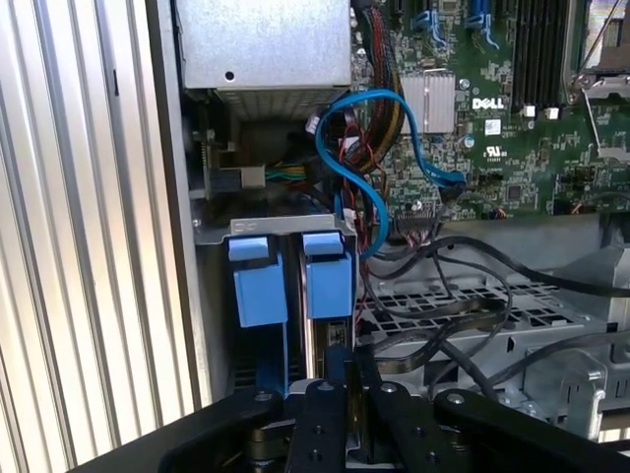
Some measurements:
Determine the distance from the spot at (x=264, y=457) to the spot at (x=249, y=266).
(A) 2 in
(B) 3 in
B
what is the distance from camera to the spot at (x=249, y=266) minus the distance to the spot at (x=264, y=457)
(A) 3 in
(B) 6 in
A
What's the distance between the spot at (x=93, y=374) and the spot at (x=330, y=448)?
(A) 8 in
(B) 12 in
B
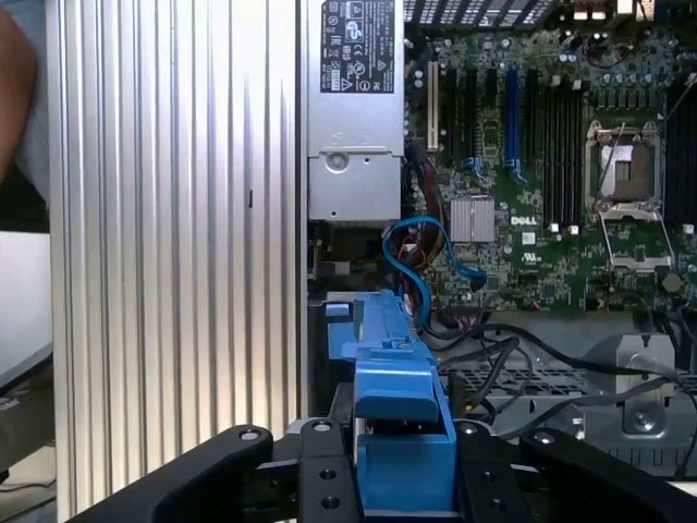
Determine the distance from the spot at (x=232, y=219) to the blue carrier at pixel (x=398, y=437).
(A) 56 in
(B) 109 in
(C) 29 in
(D) 15 in
D
What's the distance between the spot at (x=528, y=309) and the spot at (x=214, y=371)?
(A) 23 in
(B) 13 in
B
